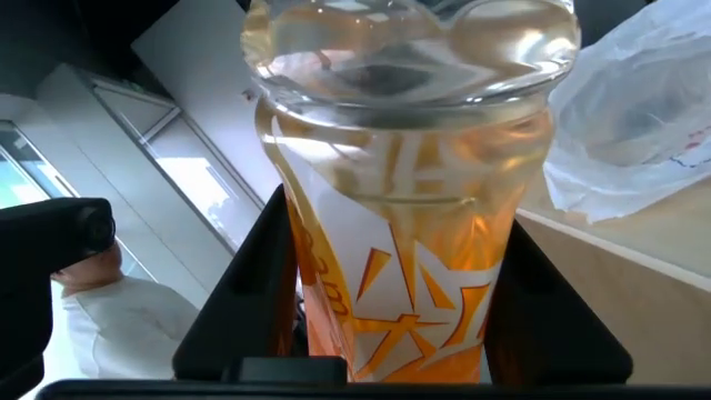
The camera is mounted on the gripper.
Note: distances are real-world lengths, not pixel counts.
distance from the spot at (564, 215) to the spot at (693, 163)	0.15 m
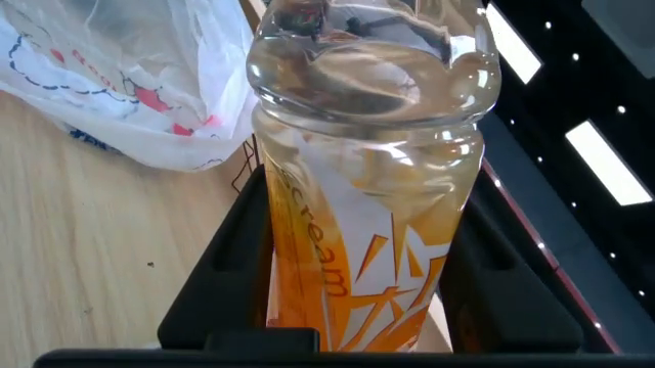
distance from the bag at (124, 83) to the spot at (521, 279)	0.42 m
